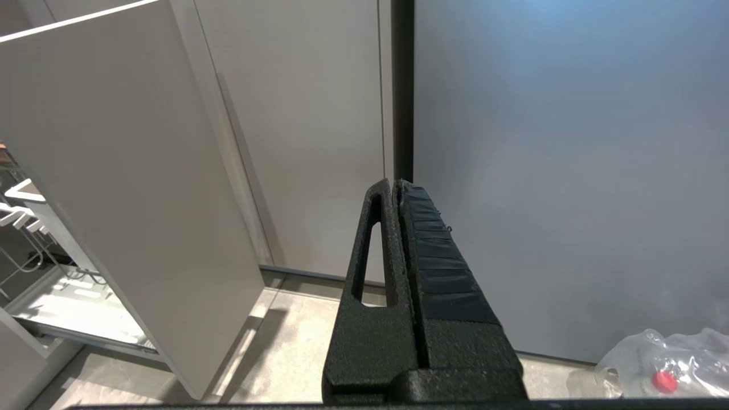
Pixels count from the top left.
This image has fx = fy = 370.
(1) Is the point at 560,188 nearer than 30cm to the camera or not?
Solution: nope
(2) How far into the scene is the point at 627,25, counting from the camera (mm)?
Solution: The depth is 416mm.
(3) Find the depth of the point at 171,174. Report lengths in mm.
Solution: It's 585mm away.
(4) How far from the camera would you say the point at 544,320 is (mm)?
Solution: The depth is 743mm.
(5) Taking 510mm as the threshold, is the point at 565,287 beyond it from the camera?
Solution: yep
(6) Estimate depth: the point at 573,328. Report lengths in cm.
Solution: Estimated at 73.6cm.
